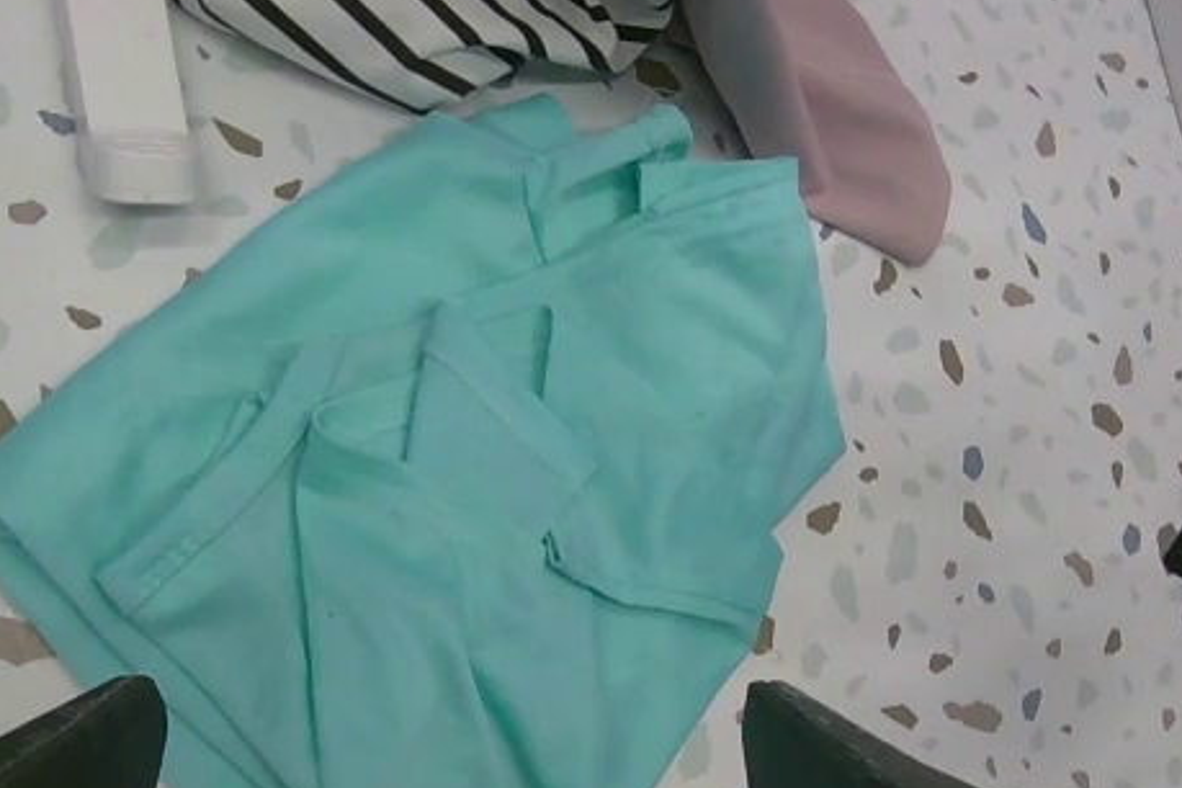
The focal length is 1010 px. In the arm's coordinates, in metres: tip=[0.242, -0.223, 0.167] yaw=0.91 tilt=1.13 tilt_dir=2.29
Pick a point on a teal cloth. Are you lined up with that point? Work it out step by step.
Teal cloth: at (423, 495)
Where the gripper would land if lowered vertically: (276, 751)
Error right in the image ≈ 0.040 m
Error up in the image ≈ 0.077 m
Image right, in the arm's axes = (cos(yaw), sin(yaw)) = (cos(0.91), sin(0.91)) = (0.614, 0.790)
Image up, in the arm's axes = (-sin(yaw), cos(yaw)) = (-0.790, 0.614)
Move = error right × image right + error up × image up = 0.040 × (0.614, 0.790) + 0.077 × (-0.790, 0.614) = (-0.036, 0.079) m
Goal = tip + move = (0.242, -0.223) + (-0.036, 0.079) = (0.206, -0.144) m
Distance to move = √((-0.036)² + 0.079²) = 0.087 m
Lined up (within 0.02 m)? 0.087 ≥ 0.02, so no
